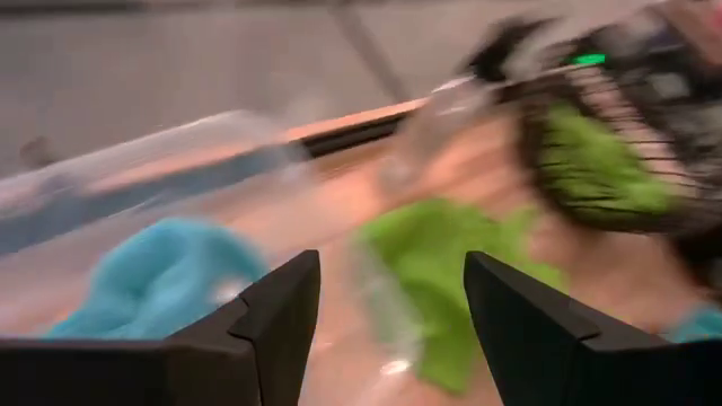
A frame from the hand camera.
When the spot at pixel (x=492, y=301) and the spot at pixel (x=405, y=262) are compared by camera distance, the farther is the spot at pixel (x=405, y=262).
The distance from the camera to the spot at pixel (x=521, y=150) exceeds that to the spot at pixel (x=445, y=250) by 18 cm.
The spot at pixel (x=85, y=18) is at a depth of 142 cm.
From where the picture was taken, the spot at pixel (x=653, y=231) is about 48 cm away.
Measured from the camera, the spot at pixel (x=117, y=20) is 147 cm away.
